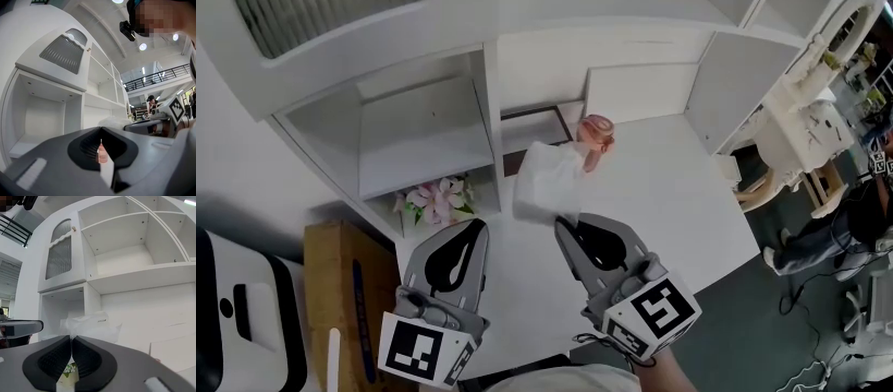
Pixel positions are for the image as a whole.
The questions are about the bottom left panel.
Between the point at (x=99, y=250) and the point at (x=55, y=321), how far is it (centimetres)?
57.8
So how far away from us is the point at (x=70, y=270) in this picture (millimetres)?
308
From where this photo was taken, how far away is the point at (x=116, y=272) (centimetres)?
26.7
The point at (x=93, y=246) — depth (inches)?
19.5
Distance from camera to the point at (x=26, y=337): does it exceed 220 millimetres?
nope
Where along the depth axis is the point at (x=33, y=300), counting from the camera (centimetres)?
71.8
